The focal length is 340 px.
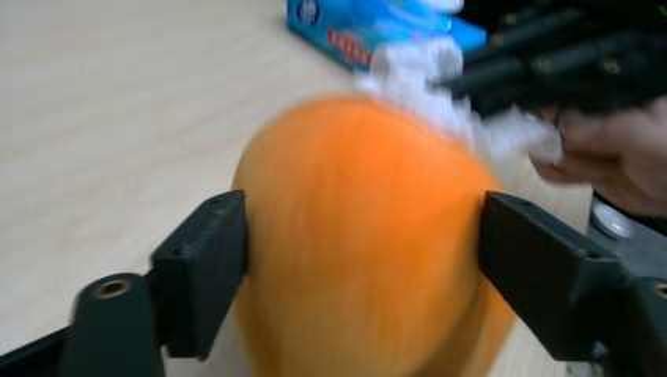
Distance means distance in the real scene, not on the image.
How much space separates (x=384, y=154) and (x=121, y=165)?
0.609ft

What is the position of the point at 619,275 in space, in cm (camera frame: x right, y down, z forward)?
(5.3, 1.6, 6.3)

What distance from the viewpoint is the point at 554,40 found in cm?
15.3

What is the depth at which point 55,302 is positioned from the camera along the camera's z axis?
0.152 m

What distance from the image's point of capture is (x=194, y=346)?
0.066m

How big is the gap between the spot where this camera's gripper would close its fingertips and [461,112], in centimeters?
6.0

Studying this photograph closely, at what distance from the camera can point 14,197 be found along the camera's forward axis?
0.586 ft

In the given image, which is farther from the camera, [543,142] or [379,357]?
[543,142]

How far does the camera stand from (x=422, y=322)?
8.7 centimetres

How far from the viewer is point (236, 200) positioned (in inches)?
3.64

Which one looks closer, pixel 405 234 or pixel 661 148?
pixel 405 234

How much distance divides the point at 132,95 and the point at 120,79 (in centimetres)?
2.1

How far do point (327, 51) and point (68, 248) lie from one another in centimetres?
29.4

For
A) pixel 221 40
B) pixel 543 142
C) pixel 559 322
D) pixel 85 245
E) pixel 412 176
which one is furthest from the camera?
pixel 221 40

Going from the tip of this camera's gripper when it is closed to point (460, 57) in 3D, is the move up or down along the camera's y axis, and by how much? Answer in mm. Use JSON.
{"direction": "up", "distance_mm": 60}

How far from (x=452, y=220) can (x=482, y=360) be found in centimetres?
4.6

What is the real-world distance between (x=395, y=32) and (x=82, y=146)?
0.270 metres

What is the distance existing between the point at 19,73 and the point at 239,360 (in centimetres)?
25.1

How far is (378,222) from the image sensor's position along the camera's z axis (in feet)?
0.283

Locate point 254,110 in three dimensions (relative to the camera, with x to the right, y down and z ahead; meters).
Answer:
(-0.065, -0.064, 0.277)

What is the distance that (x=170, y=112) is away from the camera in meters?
0.251

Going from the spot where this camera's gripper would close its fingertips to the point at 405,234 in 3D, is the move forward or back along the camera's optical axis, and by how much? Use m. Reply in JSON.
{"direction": "back", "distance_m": 0.027}

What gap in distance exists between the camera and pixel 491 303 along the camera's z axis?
0.104 m

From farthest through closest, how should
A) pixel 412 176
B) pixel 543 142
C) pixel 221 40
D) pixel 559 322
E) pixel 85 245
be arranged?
1. pixel 221 40
2. pixel 85 245
3. pixel 543 142
4. pixel 412 176
5. pixel 559 322

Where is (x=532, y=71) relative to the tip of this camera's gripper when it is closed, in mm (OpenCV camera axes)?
(69, -54, 21)

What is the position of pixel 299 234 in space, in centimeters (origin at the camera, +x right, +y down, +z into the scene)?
(-0.9, 1.2, 8.9)
